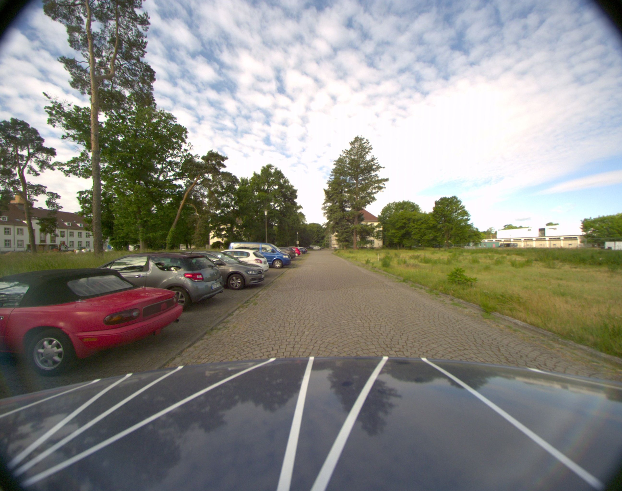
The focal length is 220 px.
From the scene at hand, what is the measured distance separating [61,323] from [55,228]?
2070 inches

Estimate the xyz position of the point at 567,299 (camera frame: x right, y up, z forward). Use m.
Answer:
(7.53, -1.52, 6.44)

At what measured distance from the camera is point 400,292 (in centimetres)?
813

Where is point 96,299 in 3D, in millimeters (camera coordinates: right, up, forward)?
(-3485, -831, 3524)

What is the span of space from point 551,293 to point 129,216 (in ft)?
159

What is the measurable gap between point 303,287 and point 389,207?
256 ft

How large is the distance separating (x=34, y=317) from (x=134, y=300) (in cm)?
107

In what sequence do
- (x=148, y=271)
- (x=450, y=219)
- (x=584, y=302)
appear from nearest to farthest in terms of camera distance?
(x=148, y=271) < (x=584, y=302) < (x=450, y=219)

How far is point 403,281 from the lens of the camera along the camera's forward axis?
10133 millimetres

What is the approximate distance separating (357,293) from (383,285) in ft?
7.23

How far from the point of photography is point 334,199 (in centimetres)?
5657

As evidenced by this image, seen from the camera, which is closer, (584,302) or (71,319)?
(71,319)

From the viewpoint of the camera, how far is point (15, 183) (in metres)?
34.2

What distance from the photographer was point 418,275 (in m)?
10.4

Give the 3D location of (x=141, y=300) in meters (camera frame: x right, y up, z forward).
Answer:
(-2.98, -0.91, 3.82)

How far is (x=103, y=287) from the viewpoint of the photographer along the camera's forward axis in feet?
12.0

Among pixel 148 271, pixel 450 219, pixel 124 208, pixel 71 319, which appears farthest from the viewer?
pixel 450 219

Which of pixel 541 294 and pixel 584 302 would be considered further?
pixel 541 294

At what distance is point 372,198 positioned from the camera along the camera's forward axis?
2032 inches

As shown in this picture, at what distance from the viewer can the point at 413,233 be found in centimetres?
5447

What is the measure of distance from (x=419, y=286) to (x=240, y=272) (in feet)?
22.9

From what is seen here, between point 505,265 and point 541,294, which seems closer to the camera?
point 541,294

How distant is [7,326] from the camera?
8.69ft
